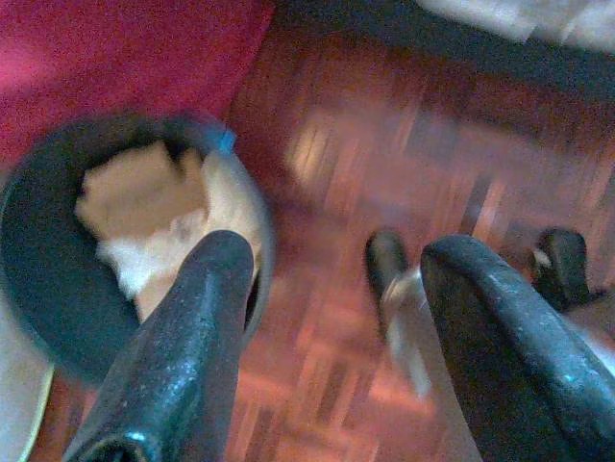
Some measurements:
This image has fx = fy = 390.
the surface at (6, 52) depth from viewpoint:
0.278 m
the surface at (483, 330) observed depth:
0.070 m
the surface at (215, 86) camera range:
0.532 m
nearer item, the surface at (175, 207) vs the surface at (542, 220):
The surface at (175, 207)
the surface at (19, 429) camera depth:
0.655 m
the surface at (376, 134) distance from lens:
0.614 m
